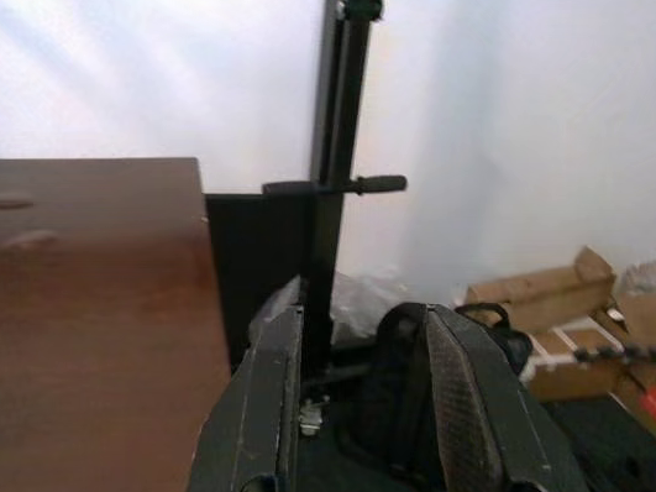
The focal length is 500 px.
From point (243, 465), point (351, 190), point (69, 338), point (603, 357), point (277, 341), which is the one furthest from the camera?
point (603, 357)

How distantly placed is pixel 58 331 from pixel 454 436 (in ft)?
0.949

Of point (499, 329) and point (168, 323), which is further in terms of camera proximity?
point (499, 329)

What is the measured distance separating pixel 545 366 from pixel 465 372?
1.153 metres

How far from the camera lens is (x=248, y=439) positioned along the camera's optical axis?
0.229 feet

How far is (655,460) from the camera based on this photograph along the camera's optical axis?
1.042 m

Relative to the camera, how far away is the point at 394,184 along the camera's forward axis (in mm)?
872

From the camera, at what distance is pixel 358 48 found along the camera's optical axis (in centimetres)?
75.7

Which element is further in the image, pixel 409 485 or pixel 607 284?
pixel 607 284

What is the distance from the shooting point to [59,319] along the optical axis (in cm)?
31.4

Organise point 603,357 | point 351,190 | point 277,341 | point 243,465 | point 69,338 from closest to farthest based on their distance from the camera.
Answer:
point 243,465 → point 277,341 → point 69,338 → point 351,190 → point 603,357

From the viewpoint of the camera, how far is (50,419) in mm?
242

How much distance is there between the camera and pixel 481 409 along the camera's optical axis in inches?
3.00

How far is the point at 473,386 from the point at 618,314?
1.295m

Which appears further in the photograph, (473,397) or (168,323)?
(168,323)

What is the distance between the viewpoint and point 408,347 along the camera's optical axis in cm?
91.4

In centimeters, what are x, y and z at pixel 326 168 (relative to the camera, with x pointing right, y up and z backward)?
(-0.2, 12.9, -83.7)

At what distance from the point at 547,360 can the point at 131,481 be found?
42.84 inches

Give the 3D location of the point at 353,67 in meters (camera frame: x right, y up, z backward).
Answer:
(0.040, 0.273, -0.768)

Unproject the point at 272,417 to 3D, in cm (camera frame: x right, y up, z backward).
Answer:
(-0.8, -2.6, -7.3)

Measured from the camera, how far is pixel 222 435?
0.072m

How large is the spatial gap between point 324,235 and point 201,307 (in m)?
0.547

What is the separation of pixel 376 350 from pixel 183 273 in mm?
670
